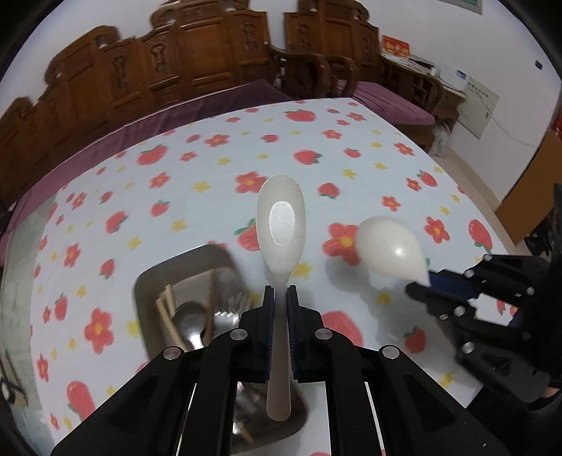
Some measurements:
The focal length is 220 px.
**Depth check: which is nearer the camera, point column 161, row 141 or point column 211, row 251?
(A) point column 211, row 251
(B) point column 161, row 141**
A

**Given point column 139, row 305 and point column 239, row 334, return the one closer to the camera.
(A) point column 239, row 334
(B) point column 139, row 305**
A

**dist point column 211, row 251 to point column 161, row 141?
(A) 161 millimetres
(B) 406 millimetres
(C) 102 millimetres
(D) 256 millimetres**
B

**Does point column 125, row 294 or point column 232, row 340 sit farther from the camera?
(A) point column 125, row 294
(B) point column 232, row 340**
A

**the depth at point column 283, row 318?
(A) 59 millimetres
(B) 233 millimetres
(C) 463 millimetres
(D) 117 millimetres**
D

**Estimate how far point column 239, row 334 lies from point column 232, row 340 in the physical scene.**
4 millimetres

**how far point column 283, row 318 from point column 139, row 305
(A) 175 millimetres
(B) 343 millimetres**
A

